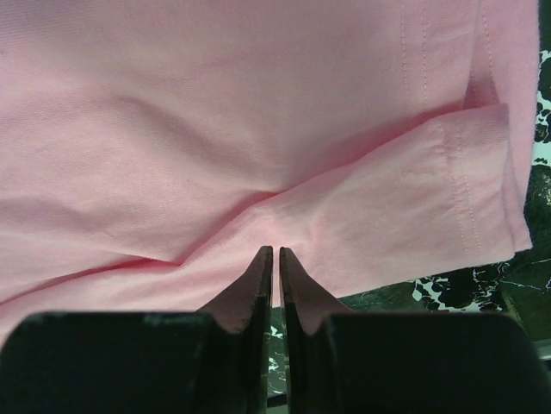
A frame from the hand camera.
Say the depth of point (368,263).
Point (368,263) sits about 189mm away.
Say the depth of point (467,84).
Point (467,84) sits about 115mm away.
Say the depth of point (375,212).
Point (375,212) sits about 160mm away.
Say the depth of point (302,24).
Point (302,24) sits about 108mm away.
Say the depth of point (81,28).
Point (81,28) sits about 110mm away.
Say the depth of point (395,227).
Point (395,227) sits about 165mm away.
